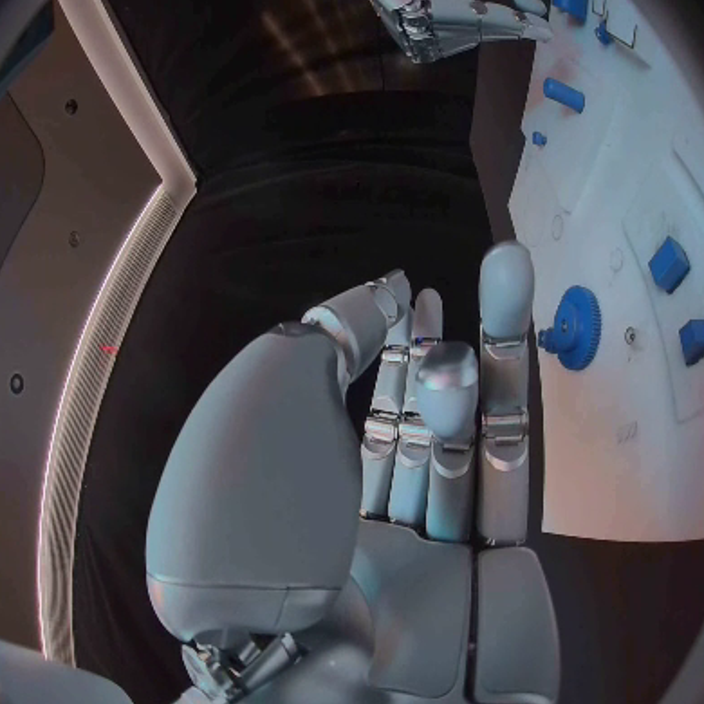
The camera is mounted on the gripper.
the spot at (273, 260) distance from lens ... 34.2 in.
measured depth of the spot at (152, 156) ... 44.4 in.
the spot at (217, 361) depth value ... 28.7 in.
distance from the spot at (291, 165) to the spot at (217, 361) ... 38.5 in.
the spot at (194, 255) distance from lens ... 41.1 in.
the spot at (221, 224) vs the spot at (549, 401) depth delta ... 34.6 in.
